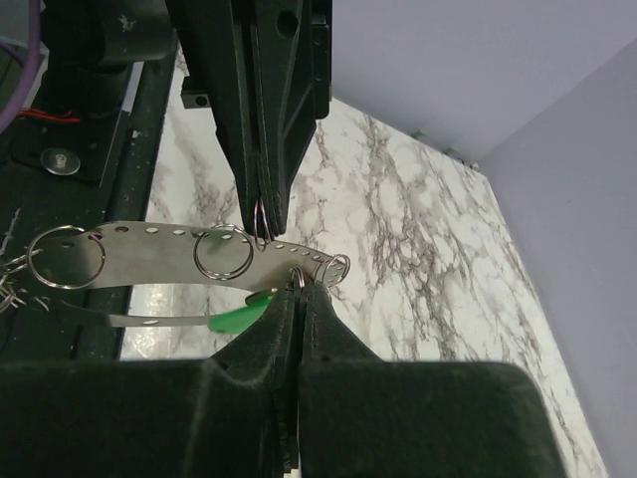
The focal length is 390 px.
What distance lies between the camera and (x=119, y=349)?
0.999 feet

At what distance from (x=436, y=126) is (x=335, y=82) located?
0.26 m

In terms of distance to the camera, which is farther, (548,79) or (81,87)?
(548,79)

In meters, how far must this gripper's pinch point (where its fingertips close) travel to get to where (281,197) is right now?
0.04

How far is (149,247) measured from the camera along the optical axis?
0.14 m

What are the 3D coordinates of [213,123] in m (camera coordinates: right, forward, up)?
(-0.135, 0.487, 0.148)

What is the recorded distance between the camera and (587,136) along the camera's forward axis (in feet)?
2.45

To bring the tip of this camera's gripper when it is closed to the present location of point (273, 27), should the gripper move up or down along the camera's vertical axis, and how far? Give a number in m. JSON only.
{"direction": "up", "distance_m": 0.101}

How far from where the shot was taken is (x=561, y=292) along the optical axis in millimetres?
726

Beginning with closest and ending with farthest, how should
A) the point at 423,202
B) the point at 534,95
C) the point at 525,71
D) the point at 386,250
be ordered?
the point at 386,250, the point at 423,202, the point at 525,71, the point at 534,95

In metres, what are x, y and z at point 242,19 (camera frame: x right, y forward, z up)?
(-0.031, 0.152, 0.087)

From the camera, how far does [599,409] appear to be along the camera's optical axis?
63.3 centimetres

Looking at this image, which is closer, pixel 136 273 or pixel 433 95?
pixel 136 273

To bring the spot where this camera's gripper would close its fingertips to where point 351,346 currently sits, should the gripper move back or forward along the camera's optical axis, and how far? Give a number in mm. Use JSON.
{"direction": "back", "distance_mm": 65}

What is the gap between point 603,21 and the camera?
68.2 cm

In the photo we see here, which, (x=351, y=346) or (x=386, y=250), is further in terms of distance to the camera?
(x=386, y=250)

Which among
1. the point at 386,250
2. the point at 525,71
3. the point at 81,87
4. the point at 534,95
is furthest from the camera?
the point at 534,95

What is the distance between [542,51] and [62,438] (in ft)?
2.94

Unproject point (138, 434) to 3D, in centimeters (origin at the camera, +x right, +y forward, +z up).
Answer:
(-1.4, 2.9, -1.5)

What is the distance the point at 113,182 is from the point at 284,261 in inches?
11.44

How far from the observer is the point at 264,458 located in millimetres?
61

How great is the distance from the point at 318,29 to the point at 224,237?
0.10 meters

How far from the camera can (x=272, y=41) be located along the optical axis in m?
0.15

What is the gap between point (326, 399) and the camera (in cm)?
3.1

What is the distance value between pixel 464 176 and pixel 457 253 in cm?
25.3

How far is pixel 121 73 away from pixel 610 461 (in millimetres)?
847

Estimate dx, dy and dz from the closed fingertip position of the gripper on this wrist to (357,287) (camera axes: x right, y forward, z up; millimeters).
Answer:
(51, 338, -37)
